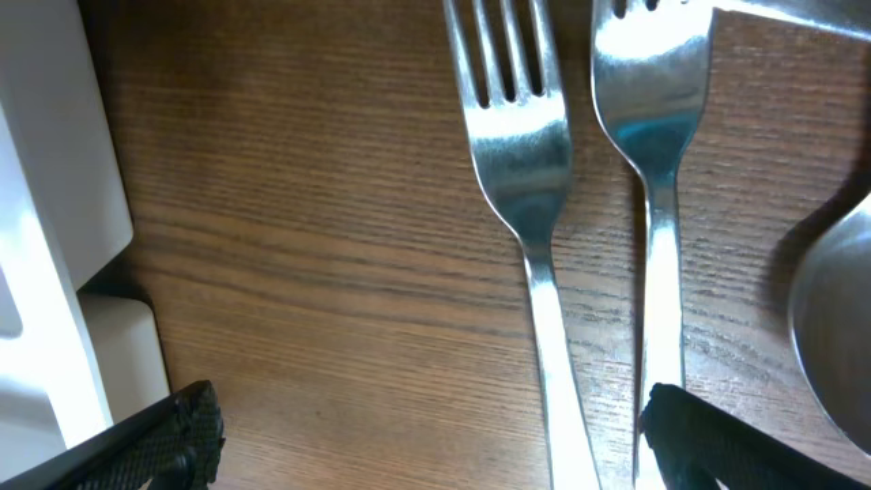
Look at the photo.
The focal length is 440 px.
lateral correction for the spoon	right
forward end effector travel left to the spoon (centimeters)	2.3
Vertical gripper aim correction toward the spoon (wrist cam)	up
